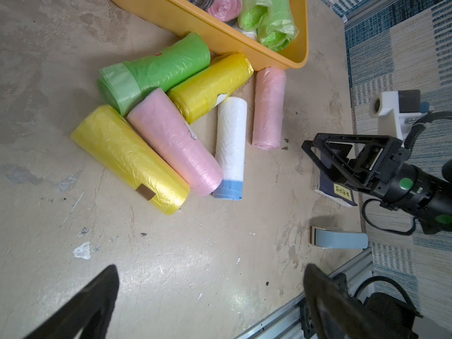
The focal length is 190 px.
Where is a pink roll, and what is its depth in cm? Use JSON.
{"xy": [156, 118], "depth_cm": 20.8}
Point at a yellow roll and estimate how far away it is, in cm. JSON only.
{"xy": [105, 136], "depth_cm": 18.4}
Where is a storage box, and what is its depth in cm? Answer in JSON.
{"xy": [176, 15], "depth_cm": 22.7}
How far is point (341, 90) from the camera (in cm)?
58.0
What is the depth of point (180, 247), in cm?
26.0
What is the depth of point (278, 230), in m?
0.374
